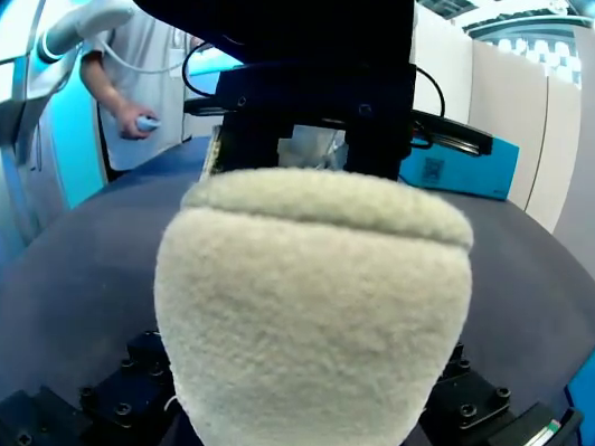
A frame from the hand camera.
From the lens, the spot at pixel <452, 70> is about 1330 mm away.
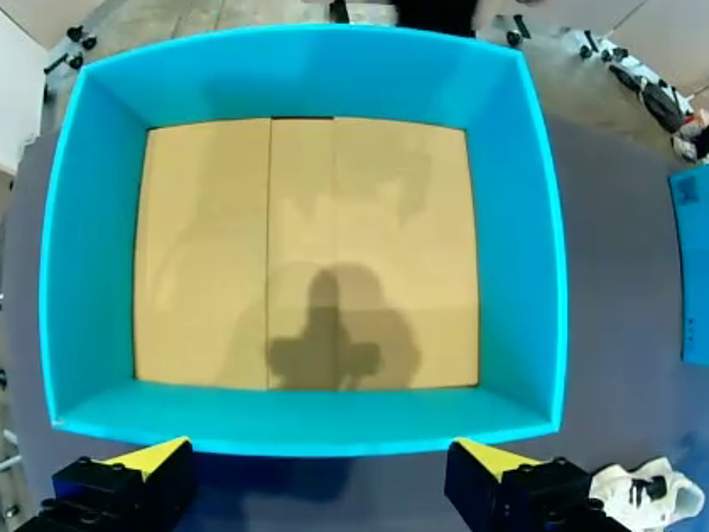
From the lens, the spot at pixel <622, 316> is about 375 mm away.
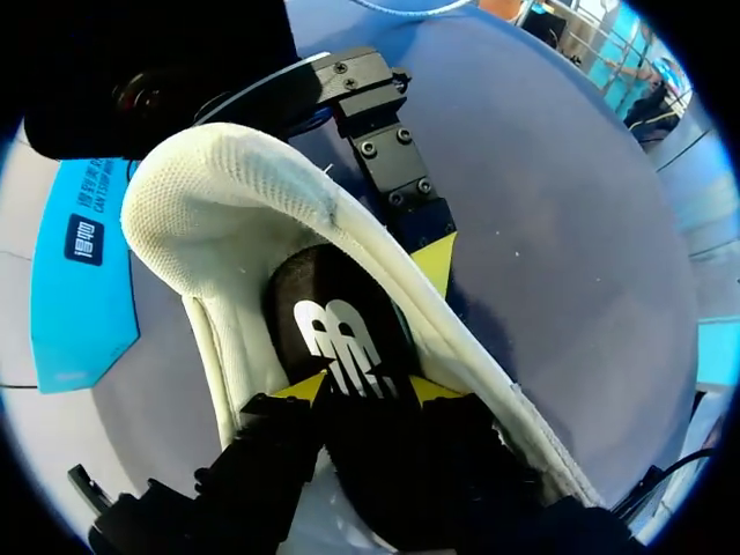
From the lens, the spot at pixel <239, 178> is about 36 mm away.
